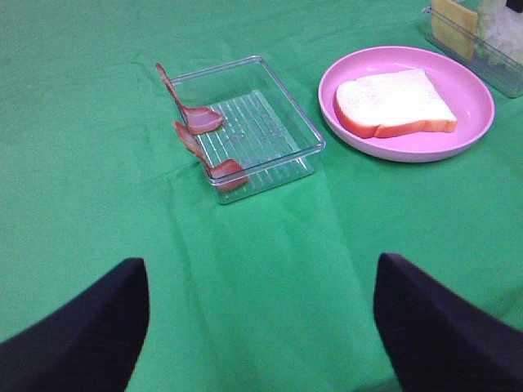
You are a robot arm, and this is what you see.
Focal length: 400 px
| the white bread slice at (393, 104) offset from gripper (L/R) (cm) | right by 17.2 |
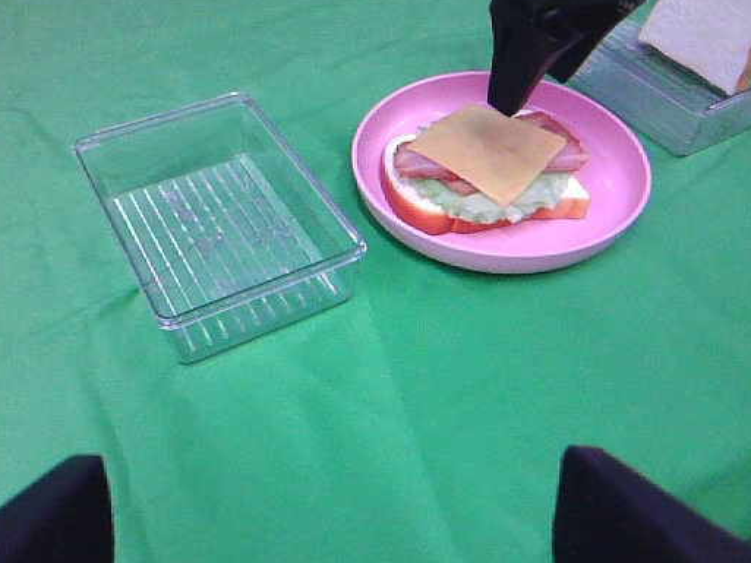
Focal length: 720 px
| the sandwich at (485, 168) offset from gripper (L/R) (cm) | right by 11.2 |
